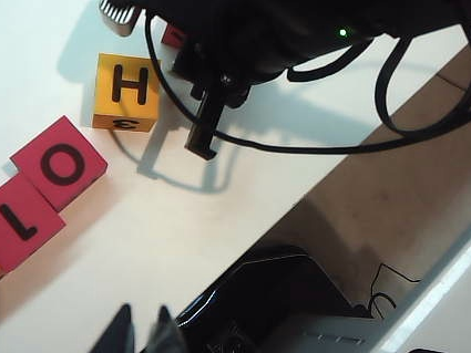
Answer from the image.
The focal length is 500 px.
| depth reading for the pink-red block at [59, 161] | 37.5 centimetres |
| grip width for the pink-red block at [59, 161] | 5.0 centimetres |
